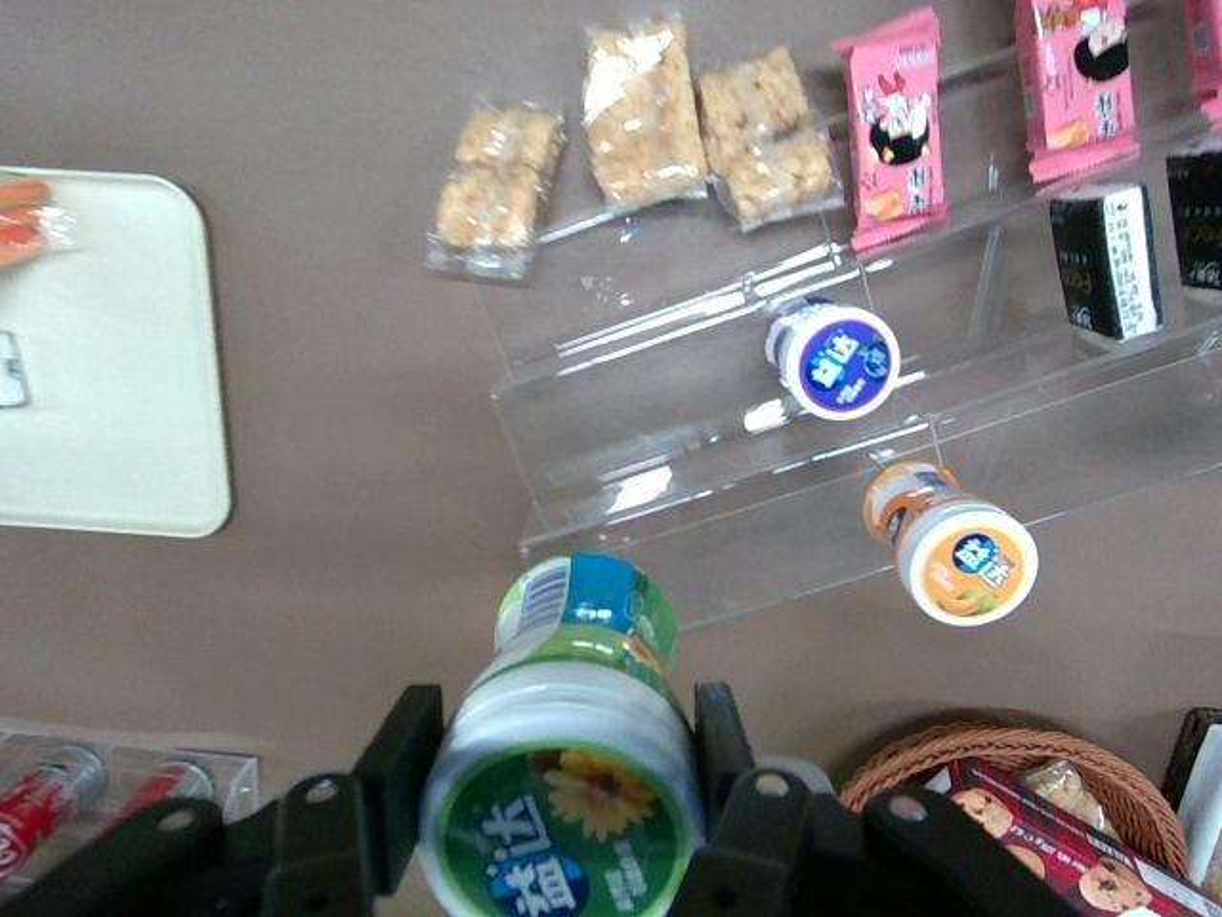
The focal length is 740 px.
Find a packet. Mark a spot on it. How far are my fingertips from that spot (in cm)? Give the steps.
Where the fingertips would meet: pixel (573, 712), depth: about 15.5 cm
Packet: pixel (892, 58), depth: about 41.1 cm
Ahead = object depth - fingertip depth = 41.1 - 15.5 = 25.6 cm
Right of the fingertips: about 16.4 cm
Down from the fingertips: about -28.0 cm
Straight-line distance = sqrt(ahead^2 + right^2 + down^2) = sqrt(25.6^2 + 16.4^2 + (-28.0)^2) = 41.3 cm
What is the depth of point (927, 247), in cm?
49.7
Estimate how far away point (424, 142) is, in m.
0.495
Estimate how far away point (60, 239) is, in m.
0.521
